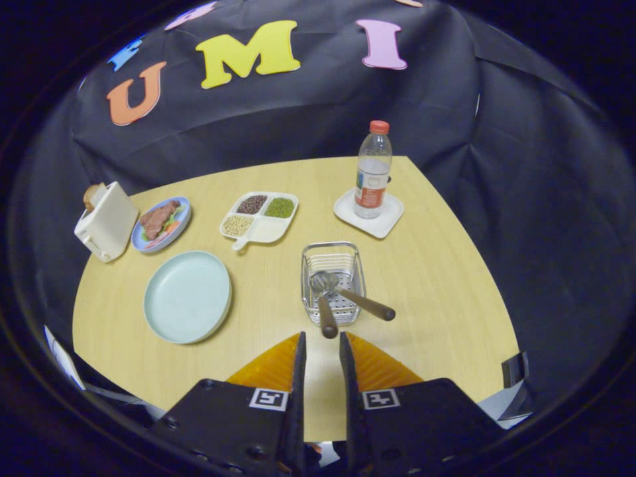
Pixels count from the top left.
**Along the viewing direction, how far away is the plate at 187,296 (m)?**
It's 0.334 m away.

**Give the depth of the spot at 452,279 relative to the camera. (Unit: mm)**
It's 320 mm away.

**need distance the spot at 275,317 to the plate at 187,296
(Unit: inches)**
About 7.2 in, straight-line.

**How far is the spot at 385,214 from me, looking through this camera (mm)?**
The spot at 385,214 sits about 448 mm away.

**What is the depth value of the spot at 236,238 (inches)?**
I'd estimate 16.6 in.

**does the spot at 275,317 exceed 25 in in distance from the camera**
nope

